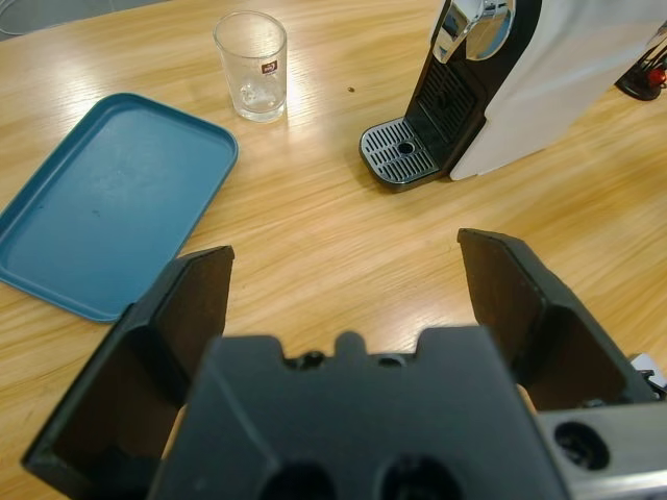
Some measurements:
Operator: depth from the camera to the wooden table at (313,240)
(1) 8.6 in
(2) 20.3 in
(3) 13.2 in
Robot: 3
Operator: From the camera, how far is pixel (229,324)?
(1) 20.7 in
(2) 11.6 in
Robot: 2
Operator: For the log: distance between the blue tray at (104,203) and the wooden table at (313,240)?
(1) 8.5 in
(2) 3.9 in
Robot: 1
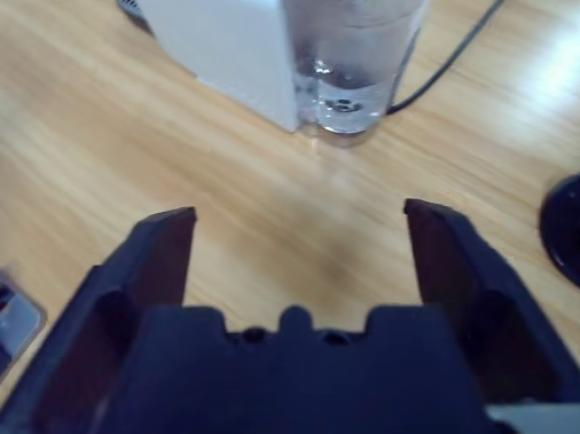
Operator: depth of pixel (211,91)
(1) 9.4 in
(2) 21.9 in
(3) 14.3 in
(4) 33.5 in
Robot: 3
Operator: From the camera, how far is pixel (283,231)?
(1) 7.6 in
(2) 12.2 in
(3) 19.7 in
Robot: 2
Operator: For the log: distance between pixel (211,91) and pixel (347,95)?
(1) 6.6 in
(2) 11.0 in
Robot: 1
